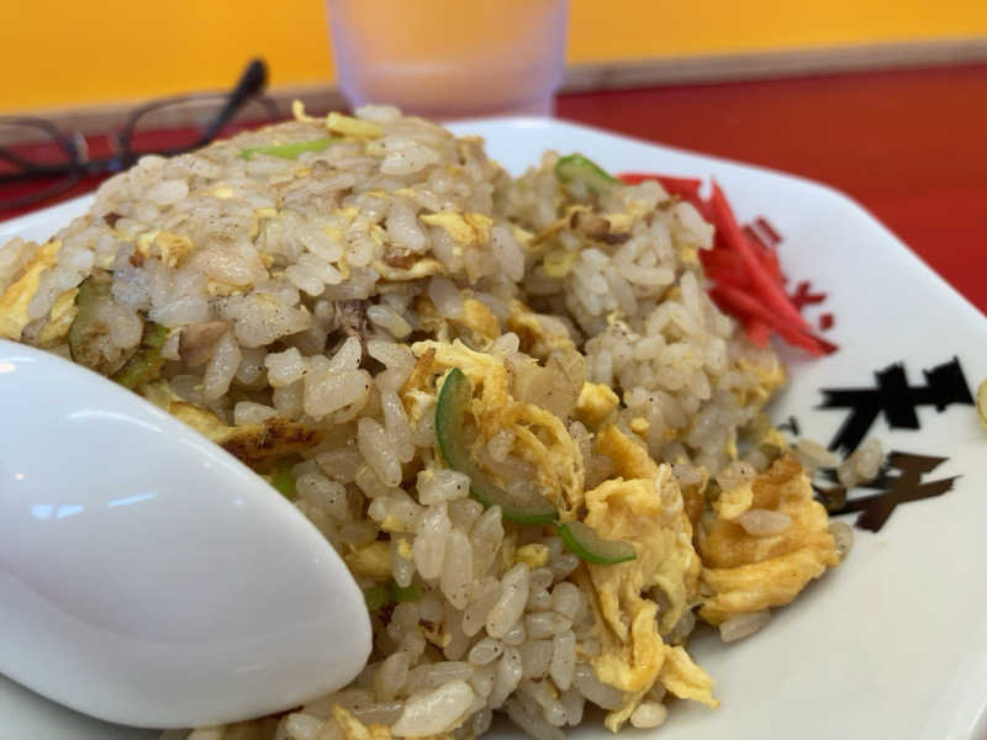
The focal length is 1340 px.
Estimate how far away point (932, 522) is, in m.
0.211
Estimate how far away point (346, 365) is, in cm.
20.4
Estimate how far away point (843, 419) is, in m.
0.240
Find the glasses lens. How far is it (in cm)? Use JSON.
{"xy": [194, 123], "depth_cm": 43.4}
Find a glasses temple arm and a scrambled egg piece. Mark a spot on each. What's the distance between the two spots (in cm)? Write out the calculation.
Glasses temple arm: pixel (238, 98), depth ≈ 42.2 cm
Scrambled egg piece: pixel (635, 579), depth ≈ 20.6 cm
Difference across the image ≈ 15.6 cm
Depth difference = 42.2 - 20.6 = 21.6 cm
Straight-line distance = √(difference across the image² + depth difference²) = √(15.6² + 21.6²) = 26.6 cm
